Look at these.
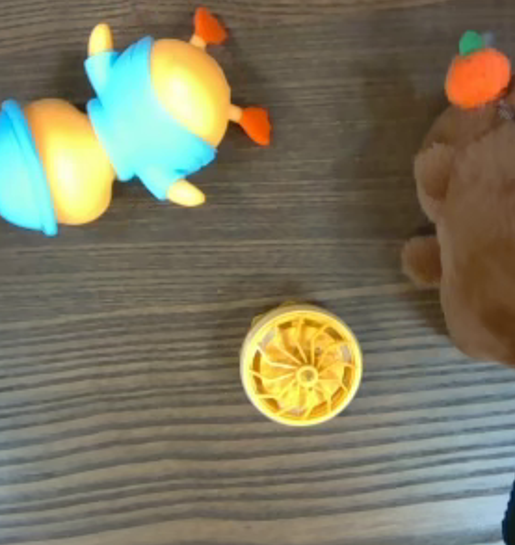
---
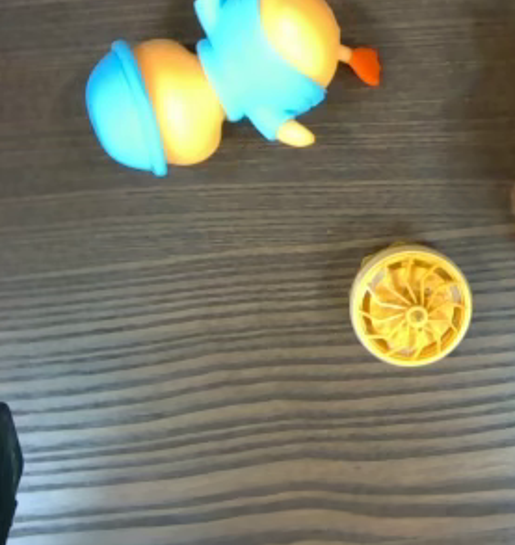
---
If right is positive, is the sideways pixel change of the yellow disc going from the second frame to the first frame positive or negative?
negative
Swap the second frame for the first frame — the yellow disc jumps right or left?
left
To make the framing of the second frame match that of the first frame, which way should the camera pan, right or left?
right
